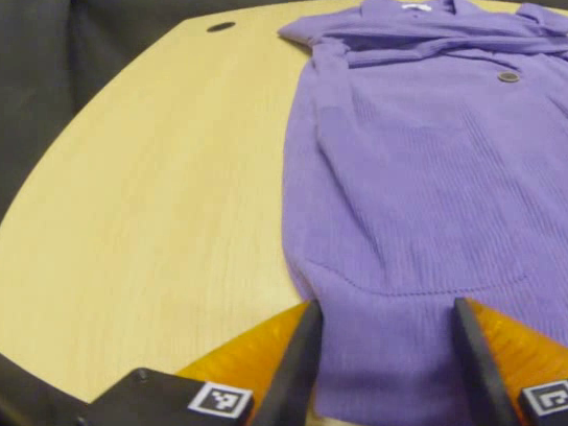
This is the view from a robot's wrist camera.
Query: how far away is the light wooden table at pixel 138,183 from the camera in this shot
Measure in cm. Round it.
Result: 28 cm
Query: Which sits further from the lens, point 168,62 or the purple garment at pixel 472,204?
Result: Point 168,62
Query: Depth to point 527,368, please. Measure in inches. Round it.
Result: 3 in
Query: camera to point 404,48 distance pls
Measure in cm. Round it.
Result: 34 cm
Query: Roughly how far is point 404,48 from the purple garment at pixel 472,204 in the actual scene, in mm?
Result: 271 mm
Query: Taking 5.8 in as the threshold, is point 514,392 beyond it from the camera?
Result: No
